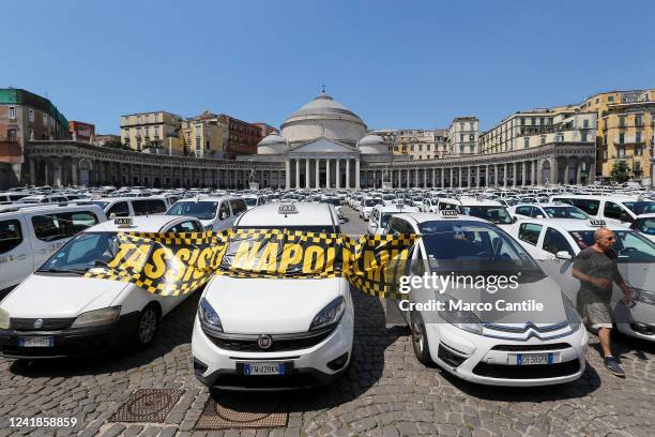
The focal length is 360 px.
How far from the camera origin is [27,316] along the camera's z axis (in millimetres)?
4496

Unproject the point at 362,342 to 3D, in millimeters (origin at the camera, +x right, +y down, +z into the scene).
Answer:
(534, 1899, 5590)

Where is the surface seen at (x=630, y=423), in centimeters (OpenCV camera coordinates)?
(302, 204, 362)

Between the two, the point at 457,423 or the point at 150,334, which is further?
the point at 150,334

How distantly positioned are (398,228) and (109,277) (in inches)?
198

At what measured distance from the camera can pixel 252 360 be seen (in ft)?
12.2

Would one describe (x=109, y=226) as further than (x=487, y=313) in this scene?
Yes

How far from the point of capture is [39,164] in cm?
6394

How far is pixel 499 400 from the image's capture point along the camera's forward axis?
4.04m

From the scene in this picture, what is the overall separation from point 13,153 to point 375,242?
2989 inches

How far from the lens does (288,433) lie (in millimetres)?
3545

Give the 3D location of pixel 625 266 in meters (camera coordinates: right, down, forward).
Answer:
(4.52, 0.72, 5.52)

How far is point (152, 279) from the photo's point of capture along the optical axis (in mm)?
5531

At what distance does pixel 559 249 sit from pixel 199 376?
21.8 feet

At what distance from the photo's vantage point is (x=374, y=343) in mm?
5551

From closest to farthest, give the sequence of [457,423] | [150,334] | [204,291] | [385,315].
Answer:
1. [457,423]
2. [204,291]
3. [150,334]
4. [385,315]

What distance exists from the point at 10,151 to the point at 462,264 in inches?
3037

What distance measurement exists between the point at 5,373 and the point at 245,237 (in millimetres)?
3528

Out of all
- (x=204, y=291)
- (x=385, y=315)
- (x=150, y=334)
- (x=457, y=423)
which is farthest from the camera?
(x=385, y=315)

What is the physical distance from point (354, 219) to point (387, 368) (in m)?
22.7

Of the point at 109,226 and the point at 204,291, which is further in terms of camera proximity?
the point at 109,226

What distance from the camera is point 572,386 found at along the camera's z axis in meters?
4.29

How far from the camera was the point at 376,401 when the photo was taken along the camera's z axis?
4.08m
